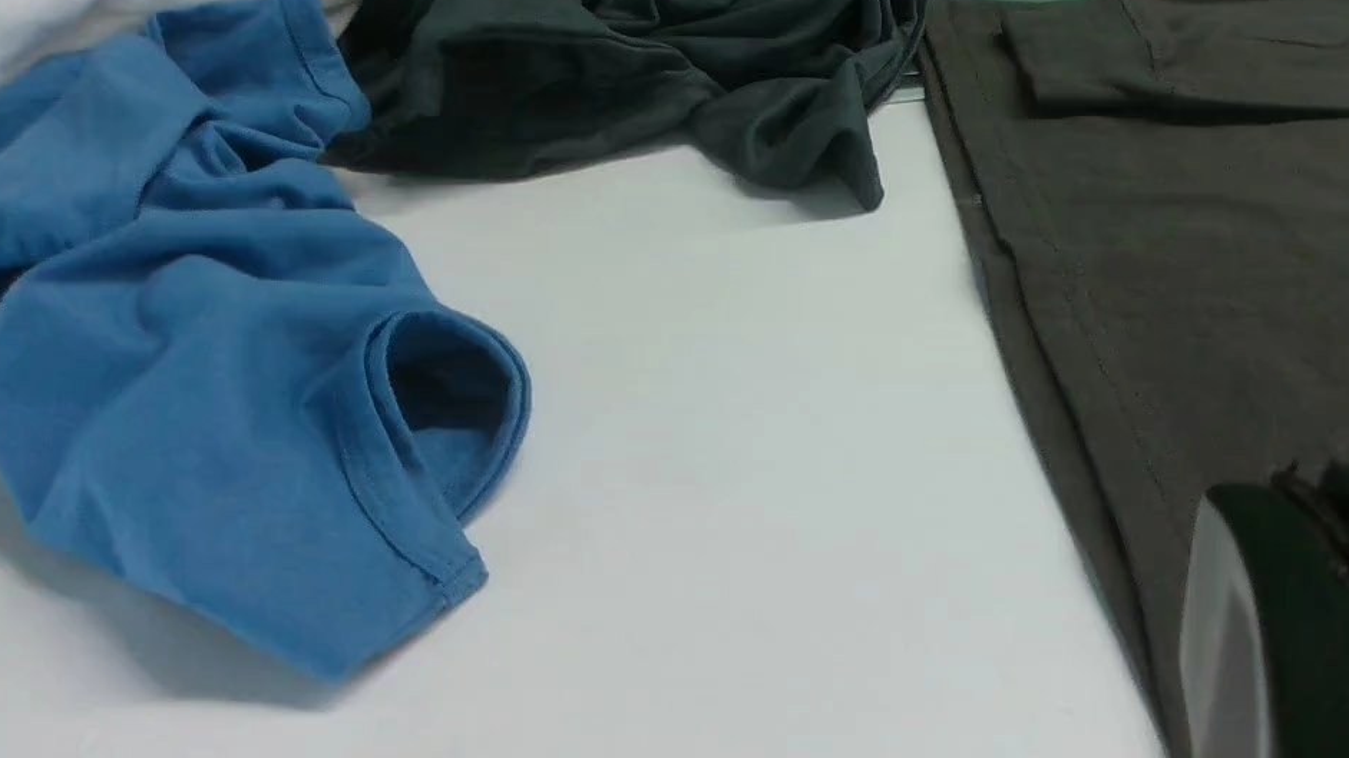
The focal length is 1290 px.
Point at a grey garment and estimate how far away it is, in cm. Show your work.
Position in the image: (638, 42)
Opposite edges: (349, 24), (914, 64)
Size in pixels = √((914 - 349)² + (64 - 24)²) = 566 px
Real size ≈ 23.7 cm
Depth = focal length × real size / size in pixels = 1290 × 23.7 / 566 = 54.0 cm
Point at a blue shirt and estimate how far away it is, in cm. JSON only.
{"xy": [208, 358], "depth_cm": 34.8}
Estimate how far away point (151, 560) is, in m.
0.308
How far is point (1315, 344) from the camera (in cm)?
39.7
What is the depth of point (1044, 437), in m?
0.369
